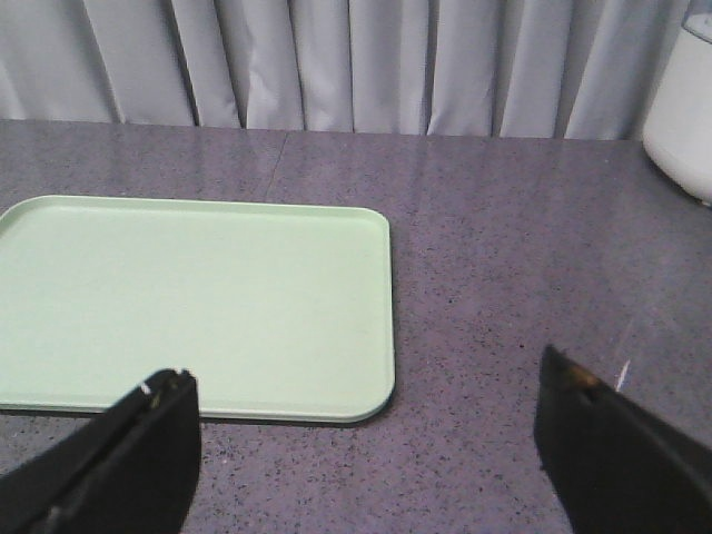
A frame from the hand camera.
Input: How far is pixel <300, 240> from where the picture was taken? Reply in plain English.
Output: 52.6 cm from the camera.
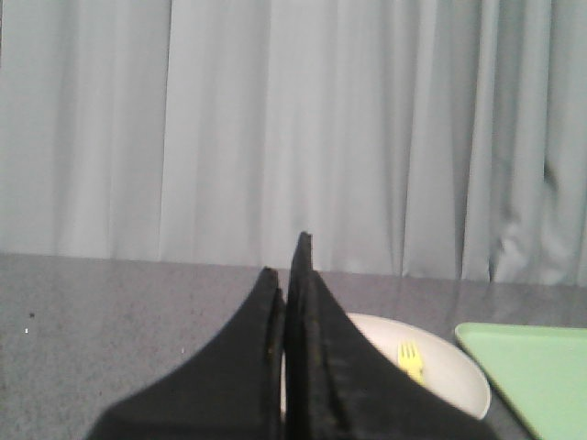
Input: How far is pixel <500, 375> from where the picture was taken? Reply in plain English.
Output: 47.7 cm from the camera.
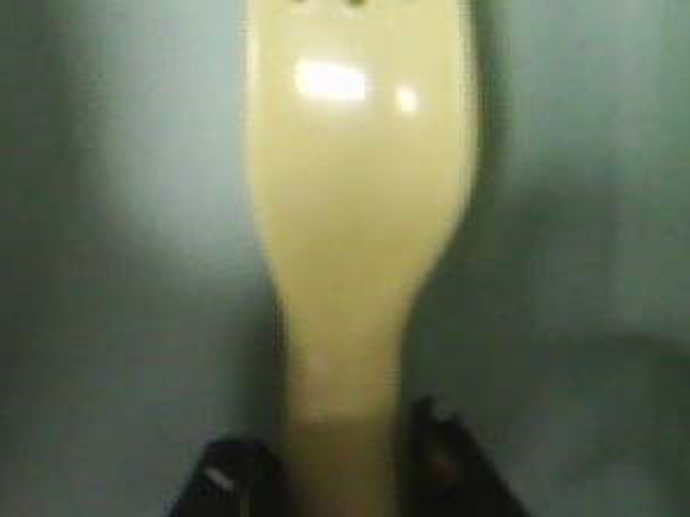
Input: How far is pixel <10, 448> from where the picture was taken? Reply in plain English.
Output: 13.2 cm from the camera.
